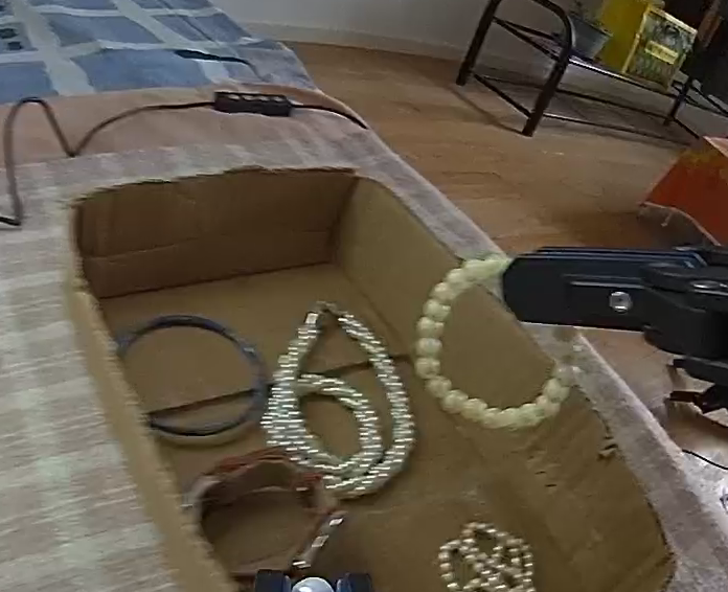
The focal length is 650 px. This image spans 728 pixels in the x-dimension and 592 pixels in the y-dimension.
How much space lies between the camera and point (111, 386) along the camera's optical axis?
0.702ft

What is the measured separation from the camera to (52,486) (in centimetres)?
22.1

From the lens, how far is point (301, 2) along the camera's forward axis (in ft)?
5.646

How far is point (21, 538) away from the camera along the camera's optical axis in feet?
0.656

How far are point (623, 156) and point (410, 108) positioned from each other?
0.825 m

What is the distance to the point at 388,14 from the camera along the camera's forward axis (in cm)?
188.7

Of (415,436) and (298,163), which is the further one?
(298,163)

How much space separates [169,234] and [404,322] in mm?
129

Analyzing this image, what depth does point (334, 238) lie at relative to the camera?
372mm

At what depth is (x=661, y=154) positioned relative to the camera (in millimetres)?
2241

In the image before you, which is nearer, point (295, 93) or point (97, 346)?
point (97, 346)

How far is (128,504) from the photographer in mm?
226

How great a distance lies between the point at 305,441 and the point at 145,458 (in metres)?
0.083

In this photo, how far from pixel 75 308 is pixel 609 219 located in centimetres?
145.9

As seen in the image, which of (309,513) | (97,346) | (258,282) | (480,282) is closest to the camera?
(480,282)

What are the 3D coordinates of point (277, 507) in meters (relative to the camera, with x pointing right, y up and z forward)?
(-0.033, -0.082, 0.240)

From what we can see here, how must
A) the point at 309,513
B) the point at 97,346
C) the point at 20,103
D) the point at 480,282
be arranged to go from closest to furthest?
1. the point at 480,282
2. the point at 97,346
3. the point at 309,513
4. the point at 20,103

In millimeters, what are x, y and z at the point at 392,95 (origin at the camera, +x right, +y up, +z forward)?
(81, 533, 1653)

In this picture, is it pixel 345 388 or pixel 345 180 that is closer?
pixel 345 388

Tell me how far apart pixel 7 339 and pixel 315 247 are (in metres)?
0.174

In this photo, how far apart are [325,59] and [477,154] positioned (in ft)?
1.750

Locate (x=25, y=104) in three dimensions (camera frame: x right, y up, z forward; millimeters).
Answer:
(-258, 164, 445)

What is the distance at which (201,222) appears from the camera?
31.5 cm
